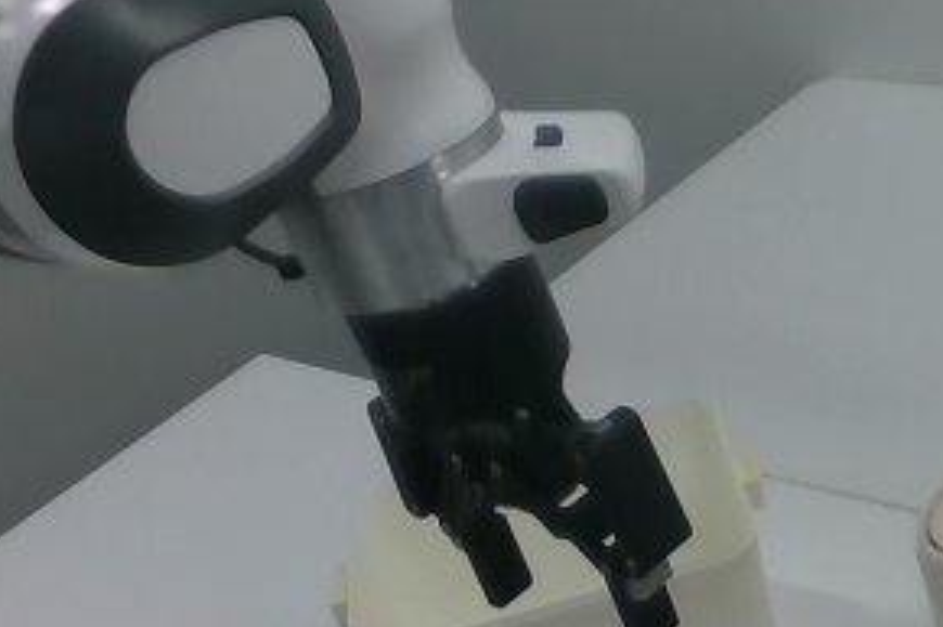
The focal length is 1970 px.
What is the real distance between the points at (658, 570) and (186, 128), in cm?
25.8
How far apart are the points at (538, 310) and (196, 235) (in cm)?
14.9
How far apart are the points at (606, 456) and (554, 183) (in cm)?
10.2
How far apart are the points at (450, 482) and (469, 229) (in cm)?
13.5
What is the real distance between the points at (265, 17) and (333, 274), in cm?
11.4
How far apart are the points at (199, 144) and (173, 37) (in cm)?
3.3
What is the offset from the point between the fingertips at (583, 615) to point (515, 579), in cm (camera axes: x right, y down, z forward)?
-3.2, -1.3, 2.8
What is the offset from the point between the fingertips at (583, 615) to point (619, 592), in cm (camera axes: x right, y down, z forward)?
1.9, -1.3, -5.3
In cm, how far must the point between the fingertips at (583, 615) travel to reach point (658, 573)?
6.4
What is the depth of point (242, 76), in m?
0.613
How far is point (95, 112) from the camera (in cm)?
59.1
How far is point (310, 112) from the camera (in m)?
0.632
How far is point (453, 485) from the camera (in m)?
0.792
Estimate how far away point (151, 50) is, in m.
0.594
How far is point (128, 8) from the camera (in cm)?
59.9
